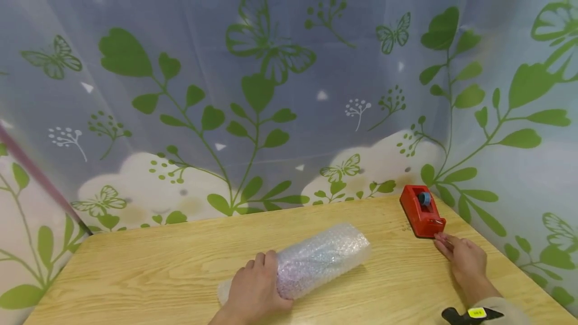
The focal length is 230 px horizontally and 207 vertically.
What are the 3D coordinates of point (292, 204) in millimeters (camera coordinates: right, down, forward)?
(9, 133, 659)

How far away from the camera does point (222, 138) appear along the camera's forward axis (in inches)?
20.08

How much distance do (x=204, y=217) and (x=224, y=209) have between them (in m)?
0.061

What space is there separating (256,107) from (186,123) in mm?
152

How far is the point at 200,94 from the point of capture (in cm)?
44.7

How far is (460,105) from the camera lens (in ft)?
1.714

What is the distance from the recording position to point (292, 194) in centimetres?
63.4

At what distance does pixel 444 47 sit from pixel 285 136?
398mm

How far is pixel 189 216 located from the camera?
0.630m

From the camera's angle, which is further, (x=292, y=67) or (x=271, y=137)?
(x=271, y=137)

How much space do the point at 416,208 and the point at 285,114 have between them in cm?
42.3

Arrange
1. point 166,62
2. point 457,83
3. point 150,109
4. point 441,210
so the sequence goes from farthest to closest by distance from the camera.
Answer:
point 441,210 > point 457,83 > point 150,109 > point 166,62

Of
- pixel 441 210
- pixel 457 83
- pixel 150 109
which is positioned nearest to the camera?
pixel 150 109

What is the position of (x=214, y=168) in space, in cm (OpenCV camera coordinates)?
(-18.1, 1.6, 55.3)

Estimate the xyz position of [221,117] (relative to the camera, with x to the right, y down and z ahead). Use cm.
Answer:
(-14.2, -10.6, 47.9)

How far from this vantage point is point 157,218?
60.9 centimetres

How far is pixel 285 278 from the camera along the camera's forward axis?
0.404m

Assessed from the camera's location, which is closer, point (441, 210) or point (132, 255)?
point (132, 255)

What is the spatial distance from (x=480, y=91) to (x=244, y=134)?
0.514m

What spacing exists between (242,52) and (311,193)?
1.392ft

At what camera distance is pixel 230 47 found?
0.400 meters

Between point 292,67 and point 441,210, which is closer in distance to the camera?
point 292,67

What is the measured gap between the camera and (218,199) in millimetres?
613
